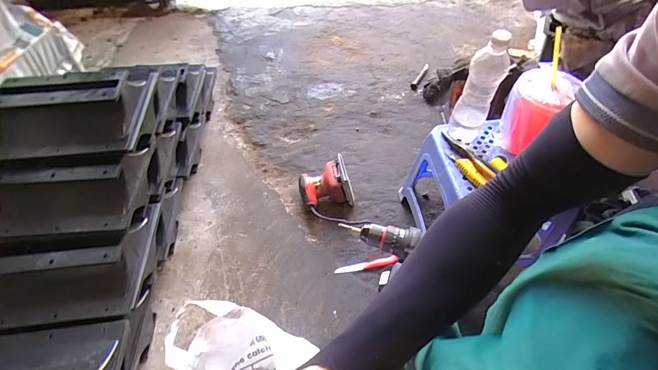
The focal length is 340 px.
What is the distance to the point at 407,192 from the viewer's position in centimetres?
87.7

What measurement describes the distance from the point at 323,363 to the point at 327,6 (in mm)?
2401

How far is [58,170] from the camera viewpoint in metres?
0.614

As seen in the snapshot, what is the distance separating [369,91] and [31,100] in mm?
1023

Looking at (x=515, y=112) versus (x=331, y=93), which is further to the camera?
(x=331, y=93)

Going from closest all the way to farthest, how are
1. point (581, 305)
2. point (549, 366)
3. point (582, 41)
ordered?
point (549, 366), point (581, 305), point (582, 41)

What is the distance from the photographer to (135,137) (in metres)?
0.663

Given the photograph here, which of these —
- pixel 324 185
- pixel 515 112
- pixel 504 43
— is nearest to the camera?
pixel 504 43

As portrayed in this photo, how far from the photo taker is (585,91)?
0.862 feet

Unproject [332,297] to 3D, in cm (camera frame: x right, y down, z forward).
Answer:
(0.9, 25.7, 77.1)

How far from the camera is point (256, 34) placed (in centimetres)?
171.5

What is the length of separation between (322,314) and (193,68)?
808 millimetres

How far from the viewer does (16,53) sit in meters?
0.843

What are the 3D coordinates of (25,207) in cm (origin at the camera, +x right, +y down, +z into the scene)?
(-55.4, 4.1, 61.7)

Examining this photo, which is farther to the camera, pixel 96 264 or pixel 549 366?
pixel 96 264

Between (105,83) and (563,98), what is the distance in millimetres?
838

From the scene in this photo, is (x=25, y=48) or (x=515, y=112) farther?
(x=25, y=48)

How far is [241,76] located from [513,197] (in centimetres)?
125.4

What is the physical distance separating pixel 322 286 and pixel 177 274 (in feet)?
1.144

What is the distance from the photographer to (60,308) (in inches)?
23.10

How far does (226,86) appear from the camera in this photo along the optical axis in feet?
4.308

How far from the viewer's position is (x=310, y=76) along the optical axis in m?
1.422

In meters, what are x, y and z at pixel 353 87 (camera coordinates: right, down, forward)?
(0.097, -0.385, 1.343)
